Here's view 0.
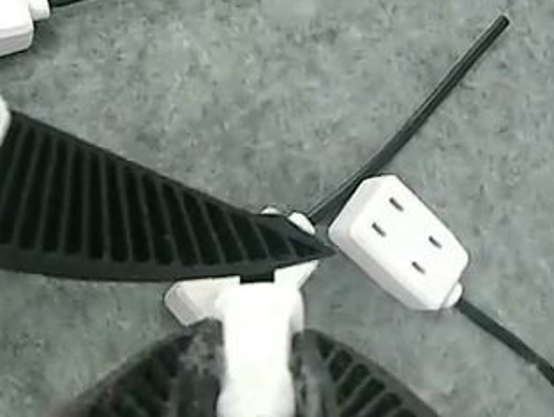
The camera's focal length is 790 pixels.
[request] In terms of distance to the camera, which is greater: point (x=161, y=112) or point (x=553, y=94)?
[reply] point (x=553, y=94)
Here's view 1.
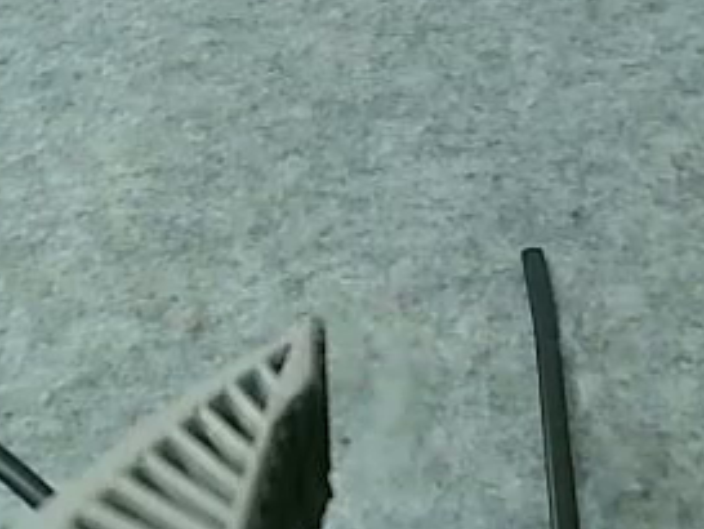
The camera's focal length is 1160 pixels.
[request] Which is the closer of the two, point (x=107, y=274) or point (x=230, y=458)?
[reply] point (x=230, y=458)
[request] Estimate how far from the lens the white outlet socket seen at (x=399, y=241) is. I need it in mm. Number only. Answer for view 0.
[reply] 285
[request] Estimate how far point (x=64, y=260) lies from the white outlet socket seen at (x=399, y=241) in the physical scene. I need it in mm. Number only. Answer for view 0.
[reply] 183
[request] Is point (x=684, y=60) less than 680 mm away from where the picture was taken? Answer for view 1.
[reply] Yep.
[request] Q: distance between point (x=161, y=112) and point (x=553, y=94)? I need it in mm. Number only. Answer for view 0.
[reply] 173
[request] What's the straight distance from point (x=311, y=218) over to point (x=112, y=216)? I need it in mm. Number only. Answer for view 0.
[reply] 180
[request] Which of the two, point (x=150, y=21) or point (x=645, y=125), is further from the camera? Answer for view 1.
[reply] point (x=150, y=21)
